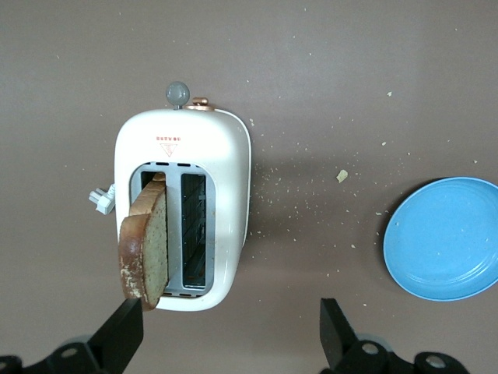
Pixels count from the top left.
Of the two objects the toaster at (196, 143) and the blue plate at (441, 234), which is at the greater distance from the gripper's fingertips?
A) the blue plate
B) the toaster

A

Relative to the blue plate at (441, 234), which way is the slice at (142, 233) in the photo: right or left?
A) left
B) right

A

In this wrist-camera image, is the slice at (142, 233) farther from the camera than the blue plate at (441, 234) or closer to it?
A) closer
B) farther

A

